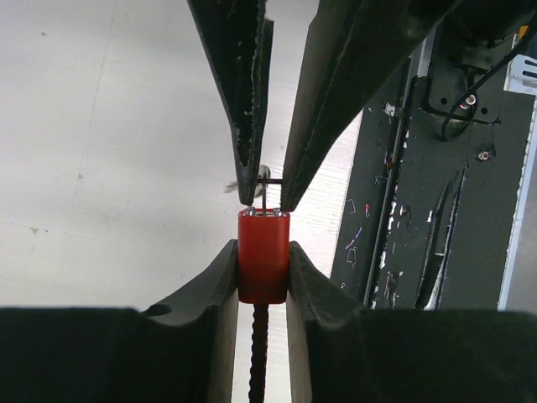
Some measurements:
Could you estimate how far the red lock at (263, 234) is from the camera? A rough figure will do.
Approximately 110 millimeters.
Give your best guess for how wide the red lock at (263, 234) is. A rough figure will do.
Looks like 17 millimeters.
Tell me how long the red lock at (263, 234) is, end to end. A rough figure will do.
Around 30 millimeters, longest side.
